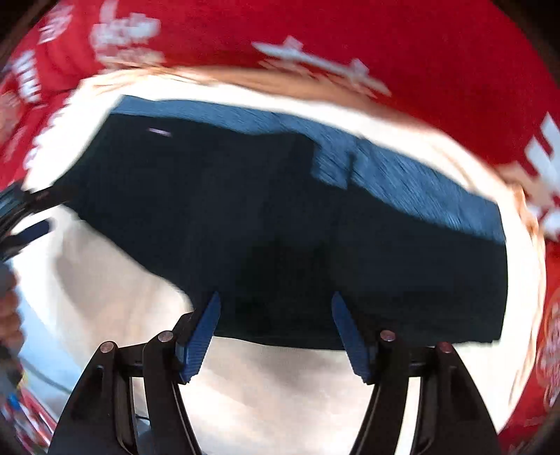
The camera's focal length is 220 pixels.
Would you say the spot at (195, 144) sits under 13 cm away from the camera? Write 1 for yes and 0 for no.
0

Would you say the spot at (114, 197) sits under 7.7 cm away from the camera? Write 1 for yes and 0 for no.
0

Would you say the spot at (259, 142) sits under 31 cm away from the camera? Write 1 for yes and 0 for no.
1

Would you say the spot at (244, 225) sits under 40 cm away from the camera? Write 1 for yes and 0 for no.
1

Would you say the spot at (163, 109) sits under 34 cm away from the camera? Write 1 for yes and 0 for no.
1

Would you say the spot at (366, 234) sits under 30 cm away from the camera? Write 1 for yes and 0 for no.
1

